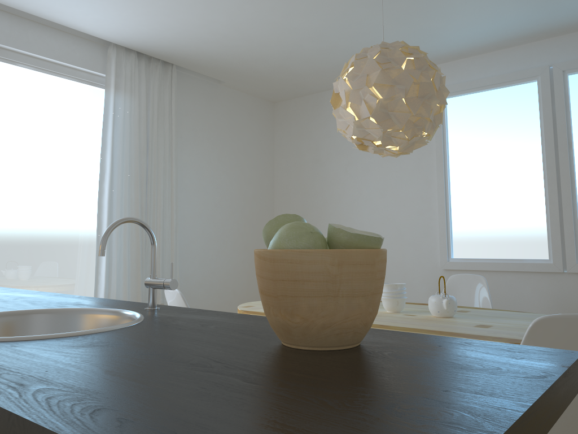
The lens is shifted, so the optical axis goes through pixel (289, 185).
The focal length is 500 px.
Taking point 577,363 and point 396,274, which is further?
point 396,274

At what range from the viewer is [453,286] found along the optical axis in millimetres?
3516

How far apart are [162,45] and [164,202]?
4.26 ft

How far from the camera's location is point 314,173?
5.21 metres

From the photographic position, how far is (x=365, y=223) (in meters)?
4.78

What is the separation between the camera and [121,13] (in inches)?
136

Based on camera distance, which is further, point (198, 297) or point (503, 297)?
point (198, 297)

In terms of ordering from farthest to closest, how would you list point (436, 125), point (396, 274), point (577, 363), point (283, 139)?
point (283, 139), point (396, 274), point (436, 125), point (577, 363)

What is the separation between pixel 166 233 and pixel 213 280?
2.45 feet

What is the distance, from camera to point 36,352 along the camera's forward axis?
695 mm

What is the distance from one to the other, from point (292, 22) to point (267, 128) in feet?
6.53

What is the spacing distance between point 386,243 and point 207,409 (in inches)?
169

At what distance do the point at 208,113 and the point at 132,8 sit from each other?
1.56 metres

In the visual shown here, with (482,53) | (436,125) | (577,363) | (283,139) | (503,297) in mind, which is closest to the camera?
(577,363)

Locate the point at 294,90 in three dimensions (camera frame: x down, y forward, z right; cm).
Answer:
(-98, 520, 6)

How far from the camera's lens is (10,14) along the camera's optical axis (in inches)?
136

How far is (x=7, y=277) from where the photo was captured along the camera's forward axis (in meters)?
3.40

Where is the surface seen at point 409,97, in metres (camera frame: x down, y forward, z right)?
(-0.44, 2.51, 0.61)

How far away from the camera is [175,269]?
428cm

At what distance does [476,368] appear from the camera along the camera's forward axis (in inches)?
23.6

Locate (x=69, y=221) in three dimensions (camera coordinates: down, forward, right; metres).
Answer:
(0.27, 3.76, -1.66)

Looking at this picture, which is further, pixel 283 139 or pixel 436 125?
pixel 283 139

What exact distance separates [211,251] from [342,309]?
416cm
